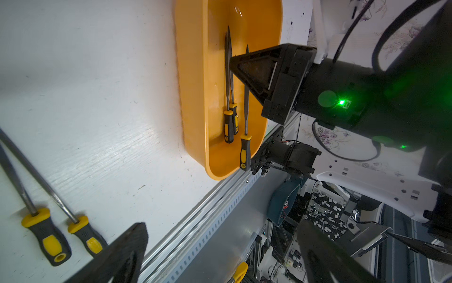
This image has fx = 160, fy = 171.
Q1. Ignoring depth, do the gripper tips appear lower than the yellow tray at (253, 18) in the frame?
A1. yes

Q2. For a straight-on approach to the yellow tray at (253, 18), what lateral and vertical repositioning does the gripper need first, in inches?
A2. 1.9 in right, 5.3 in up

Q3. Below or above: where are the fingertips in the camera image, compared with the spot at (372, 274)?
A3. above

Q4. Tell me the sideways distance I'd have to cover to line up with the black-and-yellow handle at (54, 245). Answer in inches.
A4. 6.4 in left

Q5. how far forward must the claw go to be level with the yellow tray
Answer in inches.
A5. 9.6 in

